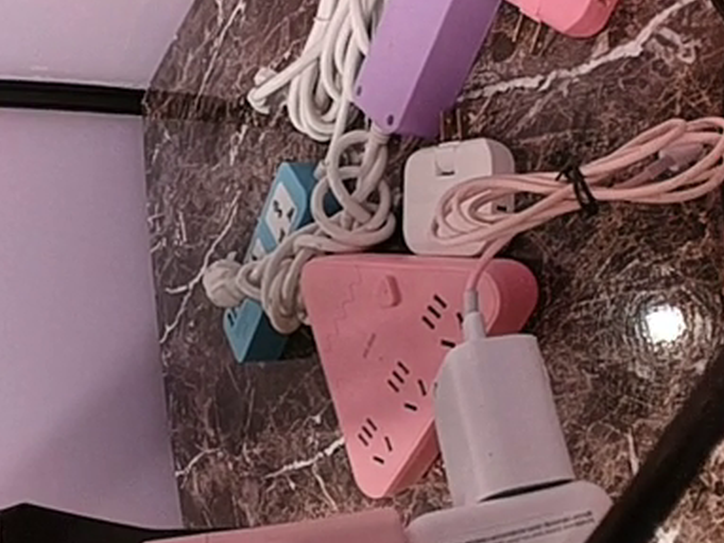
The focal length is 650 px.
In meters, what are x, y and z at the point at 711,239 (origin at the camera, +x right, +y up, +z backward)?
(0.127, 0.013, -0.213)

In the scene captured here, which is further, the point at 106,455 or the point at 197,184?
the point at 106,455

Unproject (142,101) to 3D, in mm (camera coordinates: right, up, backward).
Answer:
(-306, 242, -856)

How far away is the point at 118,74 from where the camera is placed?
0.840m

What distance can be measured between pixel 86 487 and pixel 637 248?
26.60 inches

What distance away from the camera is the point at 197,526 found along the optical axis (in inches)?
26.27

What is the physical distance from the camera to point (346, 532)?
0.137 metres

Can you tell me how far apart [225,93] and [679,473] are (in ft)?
1.940

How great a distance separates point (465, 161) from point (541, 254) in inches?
2.23

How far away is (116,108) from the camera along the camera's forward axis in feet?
2.858

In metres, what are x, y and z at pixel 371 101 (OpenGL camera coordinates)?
(0.005, 0.091, -0.340)

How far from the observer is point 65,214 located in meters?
0.796

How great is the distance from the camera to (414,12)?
30.8cm

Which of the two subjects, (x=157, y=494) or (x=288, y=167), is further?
(x=157, y=494)

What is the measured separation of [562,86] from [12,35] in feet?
2.332

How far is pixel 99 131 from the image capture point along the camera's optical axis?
0.866 m

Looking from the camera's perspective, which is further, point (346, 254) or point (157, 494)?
point (157, 494)

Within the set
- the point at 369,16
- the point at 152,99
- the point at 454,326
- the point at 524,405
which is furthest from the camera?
the point at 152,99

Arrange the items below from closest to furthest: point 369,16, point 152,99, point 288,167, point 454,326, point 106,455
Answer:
point 454,326 < point 369,16 < point 288,167 < point 106,455 < point 152,99

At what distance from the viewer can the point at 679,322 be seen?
0.224 m

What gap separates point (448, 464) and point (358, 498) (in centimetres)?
24.4

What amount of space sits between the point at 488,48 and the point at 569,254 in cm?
11.4

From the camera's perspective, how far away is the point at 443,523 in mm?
148
